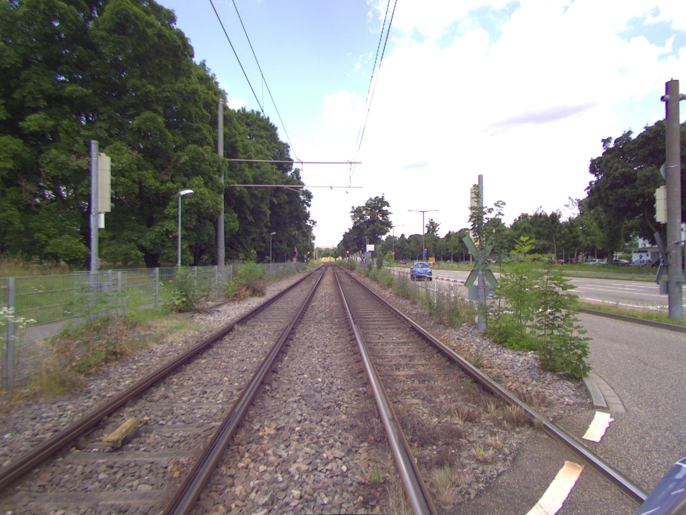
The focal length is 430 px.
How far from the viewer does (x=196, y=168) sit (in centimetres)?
2313

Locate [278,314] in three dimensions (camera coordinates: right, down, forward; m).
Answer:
(-2.03, 1.71, 13.40)

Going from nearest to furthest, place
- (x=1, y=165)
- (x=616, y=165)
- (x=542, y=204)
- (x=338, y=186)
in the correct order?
(x=1, y=165) → (x=338, y=186) → (x=616, y=165) → (x=542, y=204)

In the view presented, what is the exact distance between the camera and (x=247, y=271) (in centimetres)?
1970

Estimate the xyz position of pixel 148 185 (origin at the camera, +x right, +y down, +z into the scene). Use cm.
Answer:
(-954, -340, 2102)

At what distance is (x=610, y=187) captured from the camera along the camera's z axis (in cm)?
3850

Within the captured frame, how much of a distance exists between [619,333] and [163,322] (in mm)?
10074

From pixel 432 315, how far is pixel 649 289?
14253mm

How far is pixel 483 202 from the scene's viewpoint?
32.3 feet

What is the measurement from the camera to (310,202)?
2348 inches

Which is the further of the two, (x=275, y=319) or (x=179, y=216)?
(x=179, y=216)

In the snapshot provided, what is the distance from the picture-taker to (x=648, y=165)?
119 ft

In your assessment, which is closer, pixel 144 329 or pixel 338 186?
pixel 144 329

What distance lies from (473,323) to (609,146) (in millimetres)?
37439

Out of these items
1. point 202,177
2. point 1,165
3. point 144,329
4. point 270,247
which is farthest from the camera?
point 270,247

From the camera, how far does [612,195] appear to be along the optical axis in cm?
3745

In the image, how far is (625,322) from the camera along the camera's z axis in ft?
34.4

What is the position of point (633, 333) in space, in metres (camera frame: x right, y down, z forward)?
(6.27, 1.58, 9.14)

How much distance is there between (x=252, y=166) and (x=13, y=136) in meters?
18.5

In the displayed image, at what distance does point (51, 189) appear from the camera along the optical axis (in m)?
21.4

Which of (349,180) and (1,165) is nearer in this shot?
(1,165)

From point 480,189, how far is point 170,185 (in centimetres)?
1692

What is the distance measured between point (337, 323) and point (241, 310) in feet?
14.3
